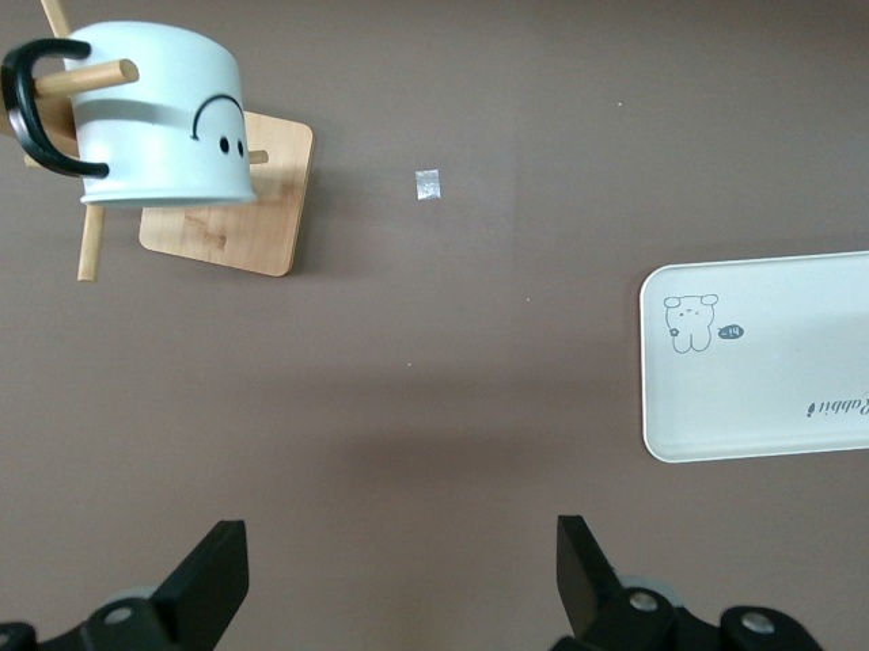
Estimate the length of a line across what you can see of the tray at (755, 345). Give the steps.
Real span ≈ 22.0 cm
Edge pixels: (750, 260), (763, 454)
Apparent span = √((763 - 750)² + (454 - 260)²) = 194 px
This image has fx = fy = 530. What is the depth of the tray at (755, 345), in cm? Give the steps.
Depth = focal length × real span / apparent span = 530 × 22.0 / 194 = 60.1 cm
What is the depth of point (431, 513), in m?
0.600
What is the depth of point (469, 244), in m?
0.566
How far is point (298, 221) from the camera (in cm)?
55.4
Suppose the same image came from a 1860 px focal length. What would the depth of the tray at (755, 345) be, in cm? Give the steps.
Depth = focal length × real span / apparent span = 1860 × 22.0 / 194 = 210.9 cm
